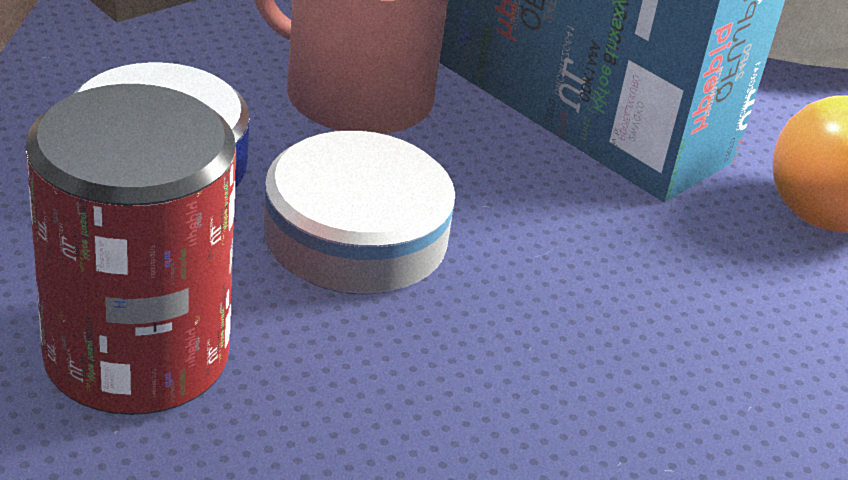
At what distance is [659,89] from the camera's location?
663 millimetres

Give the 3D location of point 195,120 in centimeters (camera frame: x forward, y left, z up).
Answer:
(50.5, 8.4, 4.4)

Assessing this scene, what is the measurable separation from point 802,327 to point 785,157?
9.0 centimetres

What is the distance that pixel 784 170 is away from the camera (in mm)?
667

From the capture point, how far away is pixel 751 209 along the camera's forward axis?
0.694m

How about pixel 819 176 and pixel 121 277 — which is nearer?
pixel 121 277

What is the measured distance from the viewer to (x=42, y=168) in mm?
476

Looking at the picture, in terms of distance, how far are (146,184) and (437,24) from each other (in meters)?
0.258

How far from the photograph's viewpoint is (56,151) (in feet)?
1.576

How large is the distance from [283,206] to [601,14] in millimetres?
191

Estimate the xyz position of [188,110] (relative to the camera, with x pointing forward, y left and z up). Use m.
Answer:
(0.510, 0.087, 0.048)

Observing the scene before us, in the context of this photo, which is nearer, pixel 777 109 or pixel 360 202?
pixel 360 202

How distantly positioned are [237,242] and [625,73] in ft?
0.679

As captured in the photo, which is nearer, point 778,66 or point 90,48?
point 90,48

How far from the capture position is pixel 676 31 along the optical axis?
2.109 ft

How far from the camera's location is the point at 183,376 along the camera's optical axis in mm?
529

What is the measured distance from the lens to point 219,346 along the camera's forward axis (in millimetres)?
541
